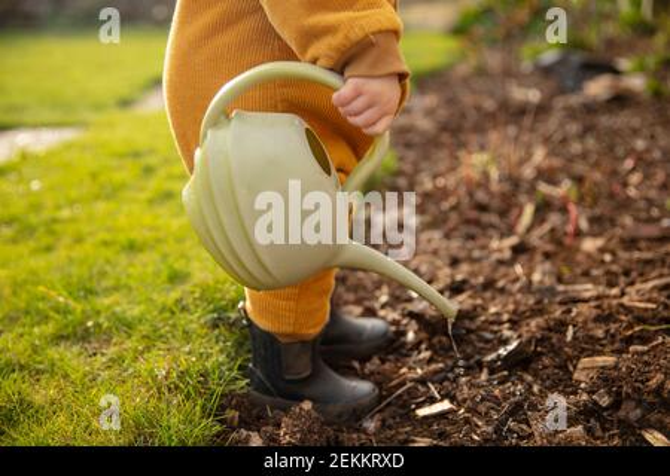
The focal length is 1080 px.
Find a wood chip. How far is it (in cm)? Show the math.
Location: (593, 366)
Opposite edges: (572, 377), (615, 357)
Size in the image = √((615 - 572)² + (377 - 357)²) = 47 px
Actual size ≈ 5.9 cm
Distance = focal length × actual size / size in the image = 1080 × 5.9 / 47 = 135.6 cm
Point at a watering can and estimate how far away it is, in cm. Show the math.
Location: (271, 168)
Opposite edges: (212, 100), (450, 320)
Size in the image = √((450 - 212)² + (320 - 100)²) = 324 px
Actual size ≈ 34.0 cm
Distance = focal length × actual size / size in the image = 1080 × 34.0 / 324 = 113.3 cm
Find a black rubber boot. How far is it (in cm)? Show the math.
Location: (304, 378)
Opposite edges: (252, 354), (372, 408)
Size in the image = √((372 - 252)² + (408 - 354)²) = 132 px
Actual size ≈ 16.9 cm
Distance = focal length × actual size / size in the image = 1080 × 16.9 / 132 = 138.3 cm
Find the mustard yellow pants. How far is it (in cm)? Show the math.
Location: (308, 293)
Opposite edges: (282, 339), (343, 142)
Size in the image = √((343 - 282)² + (339 - 142)²) = 206 px
Actual size ≈ 25.6 cm
Distance = focal length × actual size / size in the image = 1080 × 25.6 / 206 = 134.2 cm
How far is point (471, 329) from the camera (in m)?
1.499
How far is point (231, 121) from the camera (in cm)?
113.2
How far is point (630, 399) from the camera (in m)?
1.280
